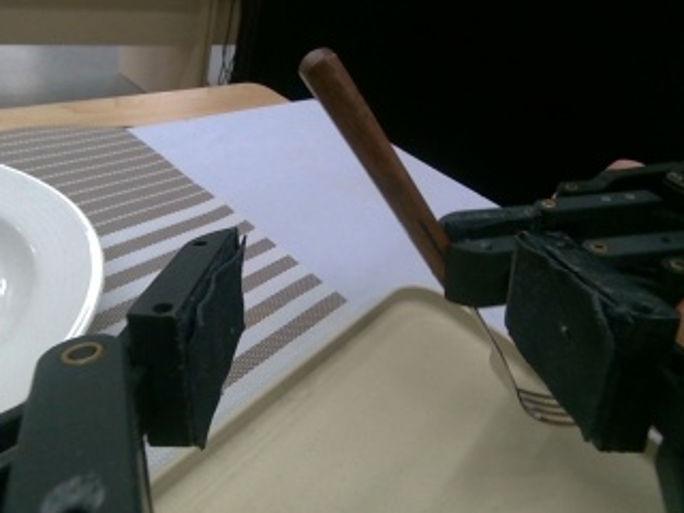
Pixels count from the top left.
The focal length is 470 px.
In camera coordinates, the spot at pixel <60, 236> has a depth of 238 mm.
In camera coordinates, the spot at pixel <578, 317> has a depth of 80 mm.
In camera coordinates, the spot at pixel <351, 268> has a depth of 347 mm.
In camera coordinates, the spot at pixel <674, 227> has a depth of 177 mm.
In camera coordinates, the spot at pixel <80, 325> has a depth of 196 mm.
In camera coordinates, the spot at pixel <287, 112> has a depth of 544 mm.
